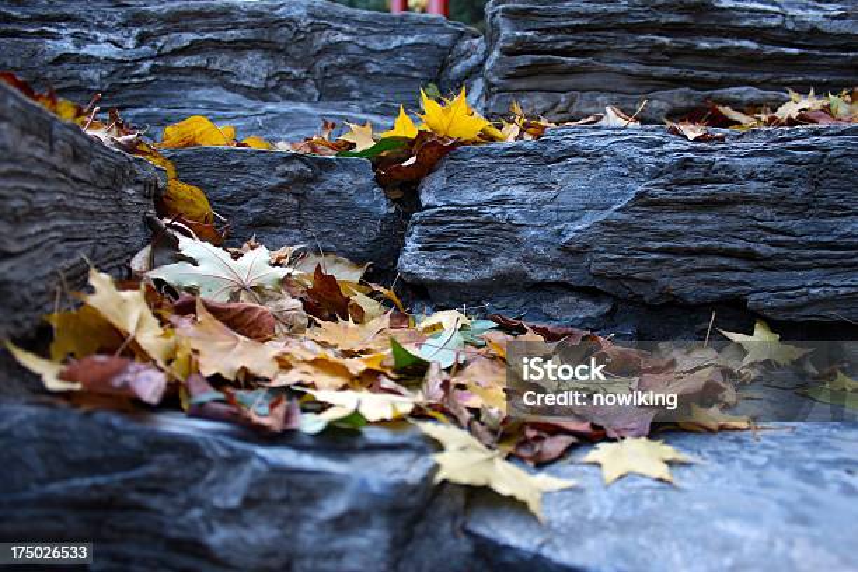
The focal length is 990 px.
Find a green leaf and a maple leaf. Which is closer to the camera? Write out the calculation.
Green leaf: at (377, 147), depth ≈ 123.7 cm
Maple leaf: at (487, 467), depth ≈ 73.6 cm
Comparison: 73.6 < 123.7
Closer to the camera: maple leaf
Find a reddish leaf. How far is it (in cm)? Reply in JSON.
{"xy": [118, 377], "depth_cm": 71.2}
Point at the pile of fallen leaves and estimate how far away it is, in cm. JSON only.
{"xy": [365, 366], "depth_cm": 83.4}
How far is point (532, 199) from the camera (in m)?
1.177
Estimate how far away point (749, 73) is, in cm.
147.5
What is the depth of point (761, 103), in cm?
146.0
